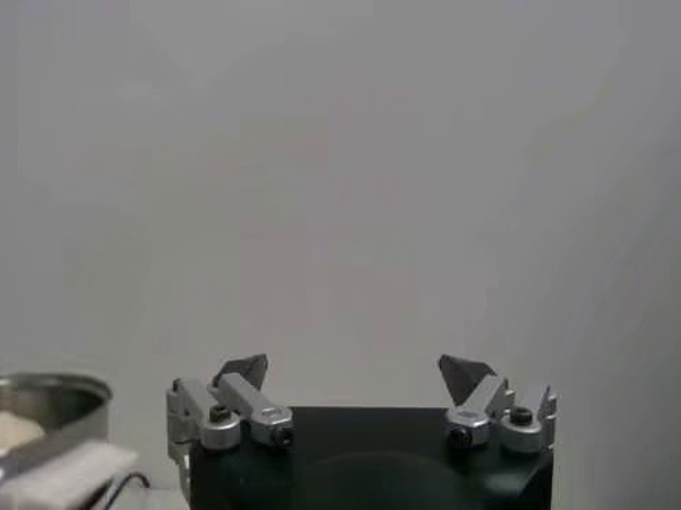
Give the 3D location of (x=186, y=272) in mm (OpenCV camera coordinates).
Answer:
(-235, 26, 687)

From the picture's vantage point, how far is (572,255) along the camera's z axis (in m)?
0.611

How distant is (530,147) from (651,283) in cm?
23.8

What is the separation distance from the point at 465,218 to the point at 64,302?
63.5cm

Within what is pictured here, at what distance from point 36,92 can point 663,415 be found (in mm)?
1054

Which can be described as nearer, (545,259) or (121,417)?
(545,259)

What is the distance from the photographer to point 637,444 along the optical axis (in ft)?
1.982

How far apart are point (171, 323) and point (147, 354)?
0.062m

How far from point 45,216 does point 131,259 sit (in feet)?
0.563

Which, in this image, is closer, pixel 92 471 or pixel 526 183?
pixel 92 471

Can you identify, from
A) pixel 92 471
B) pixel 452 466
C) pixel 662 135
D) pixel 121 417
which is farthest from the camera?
pixel 121 417

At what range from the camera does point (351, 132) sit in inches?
25.58

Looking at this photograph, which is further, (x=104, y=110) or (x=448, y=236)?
(x=104, y=110)

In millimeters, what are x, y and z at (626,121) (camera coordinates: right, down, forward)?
(376, -176, 600)

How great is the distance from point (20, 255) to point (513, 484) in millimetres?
839

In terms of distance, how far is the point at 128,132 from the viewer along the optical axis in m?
0.708

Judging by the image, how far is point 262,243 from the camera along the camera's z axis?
670 millimetres

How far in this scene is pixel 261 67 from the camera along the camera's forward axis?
0.680m

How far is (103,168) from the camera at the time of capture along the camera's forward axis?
0.713 metres

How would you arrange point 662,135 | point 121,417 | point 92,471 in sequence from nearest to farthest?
1. point 92,471
2. point 662,135
3. point 121,417

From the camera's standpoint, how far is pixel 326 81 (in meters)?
0.656

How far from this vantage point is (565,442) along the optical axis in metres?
0.615

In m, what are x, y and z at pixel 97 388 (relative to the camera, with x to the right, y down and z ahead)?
(-0.243, 0.134, 0.447)
